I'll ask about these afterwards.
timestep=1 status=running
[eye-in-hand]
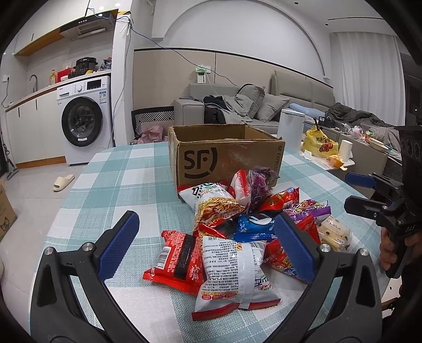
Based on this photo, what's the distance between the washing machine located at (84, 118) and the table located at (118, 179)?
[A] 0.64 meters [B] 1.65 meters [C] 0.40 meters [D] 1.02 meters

B

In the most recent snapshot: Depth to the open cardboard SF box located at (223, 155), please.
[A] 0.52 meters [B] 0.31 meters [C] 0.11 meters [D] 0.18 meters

B

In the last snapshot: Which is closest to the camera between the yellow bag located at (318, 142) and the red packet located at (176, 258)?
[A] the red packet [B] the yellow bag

A

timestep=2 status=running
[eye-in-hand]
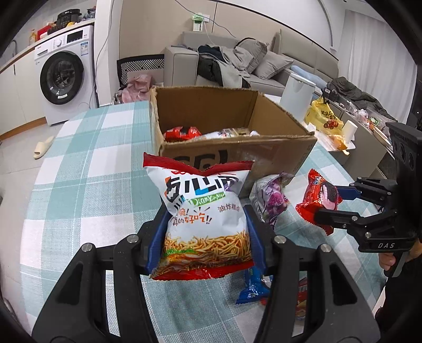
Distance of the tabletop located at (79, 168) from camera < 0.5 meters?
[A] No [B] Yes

B

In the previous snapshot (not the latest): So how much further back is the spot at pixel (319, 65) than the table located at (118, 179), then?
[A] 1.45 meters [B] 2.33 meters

B

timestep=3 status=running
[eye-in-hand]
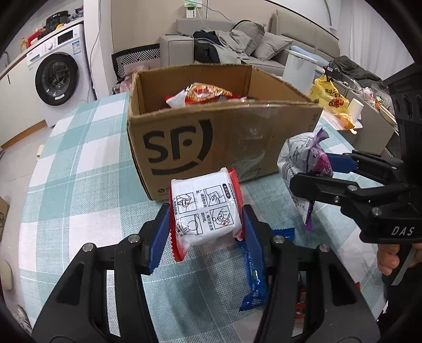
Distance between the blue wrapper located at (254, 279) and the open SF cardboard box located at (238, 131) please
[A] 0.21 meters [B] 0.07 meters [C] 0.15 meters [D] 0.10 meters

C

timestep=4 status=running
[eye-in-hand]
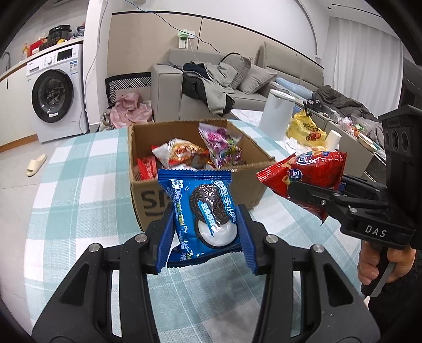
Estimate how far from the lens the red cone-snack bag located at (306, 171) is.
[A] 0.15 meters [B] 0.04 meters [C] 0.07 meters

A

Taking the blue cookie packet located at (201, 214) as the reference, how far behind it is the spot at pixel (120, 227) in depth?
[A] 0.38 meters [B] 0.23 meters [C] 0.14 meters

C

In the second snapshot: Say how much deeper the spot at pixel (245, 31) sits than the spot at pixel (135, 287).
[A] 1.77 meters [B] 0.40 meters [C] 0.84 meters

A

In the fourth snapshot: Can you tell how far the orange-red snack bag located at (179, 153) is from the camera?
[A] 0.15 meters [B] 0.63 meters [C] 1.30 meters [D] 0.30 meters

D

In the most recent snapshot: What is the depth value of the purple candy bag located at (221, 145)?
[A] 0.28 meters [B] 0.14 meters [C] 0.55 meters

A

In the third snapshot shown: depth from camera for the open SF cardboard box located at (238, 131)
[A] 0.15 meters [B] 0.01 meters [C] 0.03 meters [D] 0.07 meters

A

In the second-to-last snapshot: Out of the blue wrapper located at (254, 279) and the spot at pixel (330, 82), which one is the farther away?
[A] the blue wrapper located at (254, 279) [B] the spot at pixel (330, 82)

B

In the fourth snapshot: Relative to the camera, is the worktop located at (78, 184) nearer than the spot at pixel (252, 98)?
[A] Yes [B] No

A

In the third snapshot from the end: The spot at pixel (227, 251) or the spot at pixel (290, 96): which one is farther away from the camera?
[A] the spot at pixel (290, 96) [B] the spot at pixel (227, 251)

A

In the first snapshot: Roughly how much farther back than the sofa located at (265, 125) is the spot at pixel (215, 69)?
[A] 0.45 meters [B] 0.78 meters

A

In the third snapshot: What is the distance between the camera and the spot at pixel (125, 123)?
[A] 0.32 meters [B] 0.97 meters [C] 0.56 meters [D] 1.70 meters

A

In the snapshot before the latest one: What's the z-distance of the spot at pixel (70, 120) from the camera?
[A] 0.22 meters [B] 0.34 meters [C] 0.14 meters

B

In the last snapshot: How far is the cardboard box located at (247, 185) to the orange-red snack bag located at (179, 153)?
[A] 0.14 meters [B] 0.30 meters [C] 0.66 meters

A

